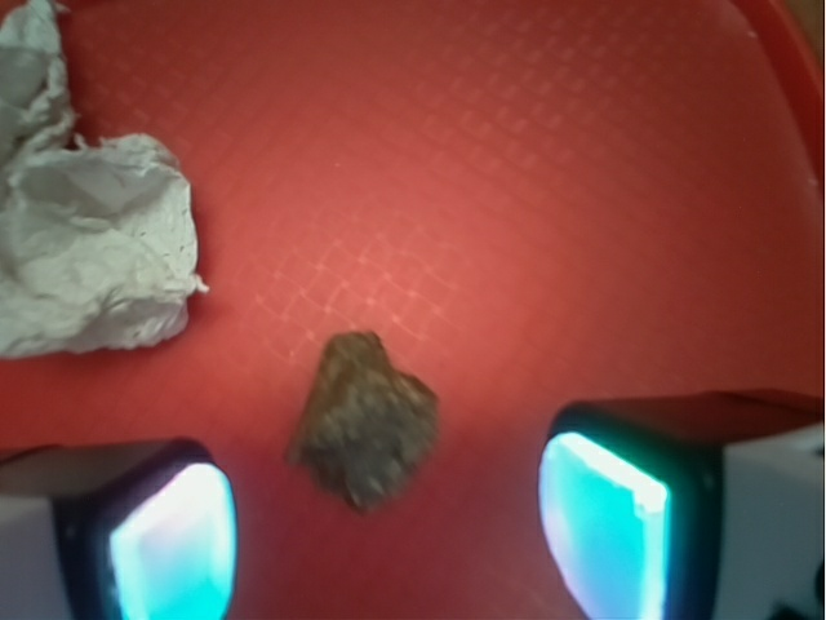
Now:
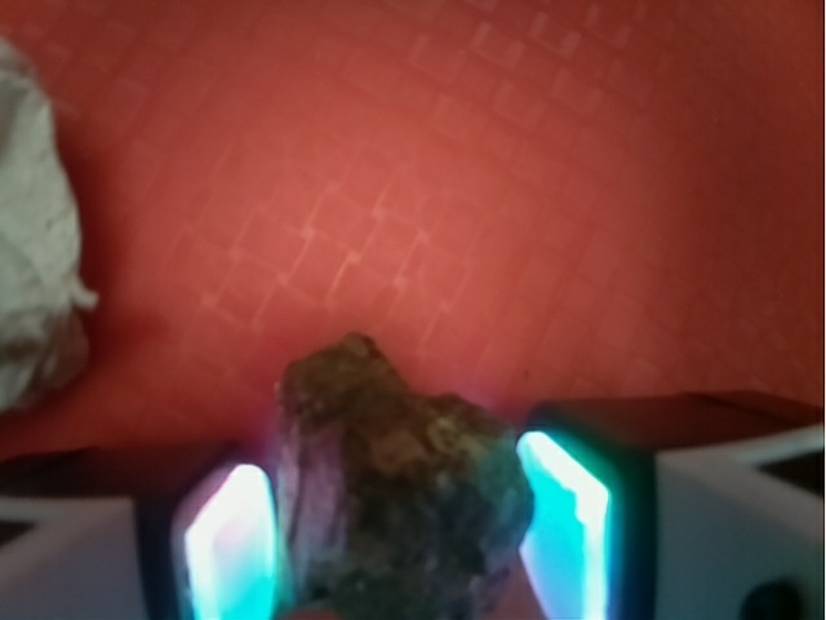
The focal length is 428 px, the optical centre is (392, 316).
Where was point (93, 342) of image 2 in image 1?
[190, 316]
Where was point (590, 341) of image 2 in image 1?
[486, 349]
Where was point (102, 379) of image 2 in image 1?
[192, 337]
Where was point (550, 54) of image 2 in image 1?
[482, 169]
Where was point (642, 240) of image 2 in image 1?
[529, 290]
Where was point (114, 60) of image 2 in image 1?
[219, 154]
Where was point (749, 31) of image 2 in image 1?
[641, 149]
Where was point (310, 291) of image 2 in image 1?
[317, 300]
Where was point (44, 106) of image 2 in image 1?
[187, 186]
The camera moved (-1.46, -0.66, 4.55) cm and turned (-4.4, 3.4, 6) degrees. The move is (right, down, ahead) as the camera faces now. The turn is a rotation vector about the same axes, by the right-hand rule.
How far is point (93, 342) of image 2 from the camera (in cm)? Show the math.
Match in image 1: (190, 316)
Lens distortion: too large to triangulate
Depth ≈ 6.2 cm
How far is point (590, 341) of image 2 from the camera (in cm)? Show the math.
Match in image 1: (486, 349)
Lens distortion: small
Without the rotation = (486, 349) rotated by (4.4, -3.4, -6) degrees = (461, 307)
Parallax in x = 461 - 590 = -129 px
Pixels from centre = 461 - 392 = 69 px
Depth = (focal length · move right - pixels from centre · move ahead) / parallax = (428 · (-1.46) - 69 · 4.55) / (-129) = (-624.88 - 313.95) / (-129) = -938.83 / (-129) = 7.3 cm
